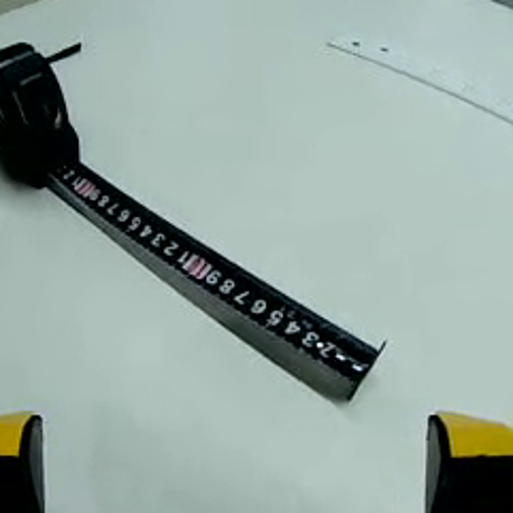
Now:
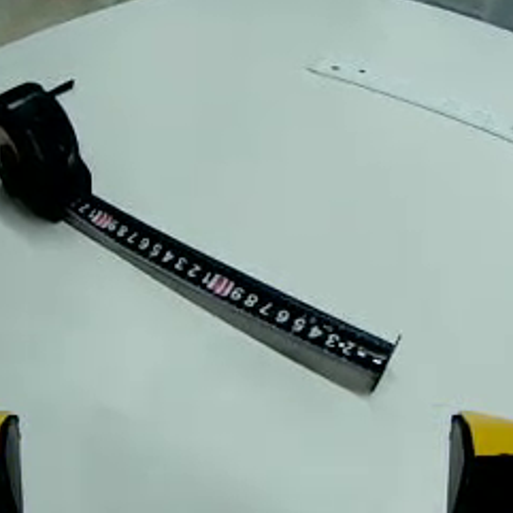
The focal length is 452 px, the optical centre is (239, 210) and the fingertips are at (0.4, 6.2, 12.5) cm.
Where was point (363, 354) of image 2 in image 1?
[342, 358]
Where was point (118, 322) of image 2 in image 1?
[94, 300]
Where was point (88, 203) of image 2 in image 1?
[73, 170]
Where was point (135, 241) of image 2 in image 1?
[114, 213]
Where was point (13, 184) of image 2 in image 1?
[0, 147]
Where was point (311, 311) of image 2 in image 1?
[290, 304]
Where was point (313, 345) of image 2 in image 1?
[288, 343]
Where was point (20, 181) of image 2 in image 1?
[5, 145]
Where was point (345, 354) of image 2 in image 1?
[323, 356]
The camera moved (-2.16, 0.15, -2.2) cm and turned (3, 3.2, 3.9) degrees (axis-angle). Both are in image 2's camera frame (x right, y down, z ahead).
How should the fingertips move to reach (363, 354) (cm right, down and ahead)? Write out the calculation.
In image 1: (342, 358)
Lens distortion: too large to triangulate
Depth by eye ≈ 21.2 cm
Right of the camera ≈ 6.2 cm
Down from the camera ≈ 7.2 cm
Offset = (right, down, depth) - fingertips = (6.2, 7.2, 21.2) - (0.4, 6.2, 12.5) = (5.8, 1.0, 8.7) cm
Would the fingertips close on that exact spot? no
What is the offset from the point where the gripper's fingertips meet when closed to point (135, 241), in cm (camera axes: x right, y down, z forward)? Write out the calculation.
In image 1: (114, 213)
Lens distortion: small
Corrected for the turn = (114, 213) rotated by (-3, -3.2, -3.9) degrees = (87, 246)
Shift in x = 87 - 135 = -48 px
Pixels from centre = 87 - 239 = -152 px
Depth = (focal length × move right - pixels from centre × move ahead) / shift = (452 × (-2.16) - (-152) × (-2.2)) / (-48) = (-976.32 - 334.4) / (-48) = -1310.72 / (-48) = 27.3 cm
Right of the camera = (x - centre x) × depth / focal length = (135 - 239) × 27.3 / 452 = -6.3 cm
Down from the camera = (y - centre y) × depth / focal length = (241 - 210) × 27.3 / 452 = 1.9 cm
Offset = (right, down, depth) - fingertips = (-6.3, 1.9, 27.3) - (0.4, 6.2, 12.5) = (-6.7, -4.3, 14.8) cm
Would the fingertips close on that exact spot? no
